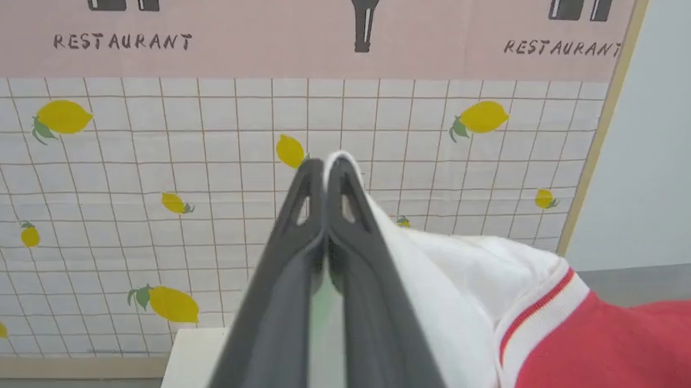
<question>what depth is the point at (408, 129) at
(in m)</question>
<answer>Maybe 0.607 metres.</answer>
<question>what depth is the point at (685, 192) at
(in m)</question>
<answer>Maybe 0.995 metres.</answer>
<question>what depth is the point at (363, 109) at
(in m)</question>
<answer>Maybe 0.581 metres.</answer>
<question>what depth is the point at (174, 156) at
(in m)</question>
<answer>Maybe 0.575 metres.</answer>
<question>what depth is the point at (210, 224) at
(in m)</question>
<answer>Maybe 0.646 metres.</answer>
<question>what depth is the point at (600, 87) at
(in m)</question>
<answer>Maybe 0.617 metres.</answer>
